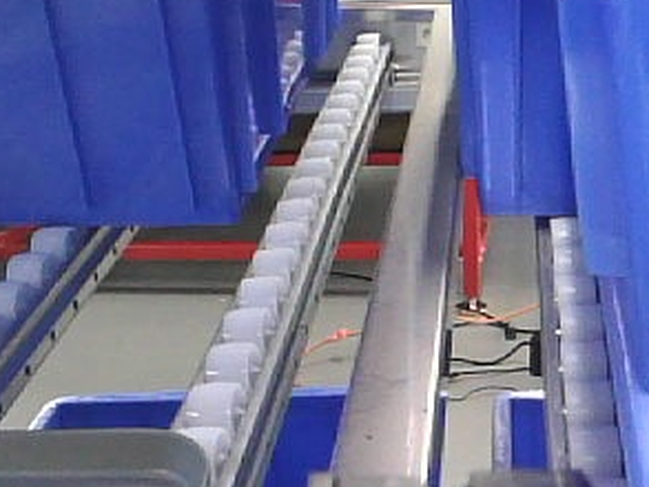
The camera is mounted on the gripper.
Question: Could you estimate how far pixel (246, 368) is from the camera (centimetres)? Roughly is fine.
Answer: Roughly 56 cm.

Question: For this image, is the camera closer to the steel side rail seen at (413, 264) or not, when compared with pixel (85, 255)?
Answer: Yep

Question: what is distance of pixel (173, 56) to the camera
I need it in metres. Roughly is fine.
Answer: That's 0.64 m.

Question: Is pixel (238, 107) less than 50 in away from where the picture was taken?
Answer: Yep

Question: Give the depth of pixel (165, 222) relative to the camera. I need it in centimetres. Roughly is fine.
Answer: Its depth is about 70 cm.

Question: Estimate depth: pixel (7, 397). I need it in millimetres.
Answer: 706 mm from the camera.

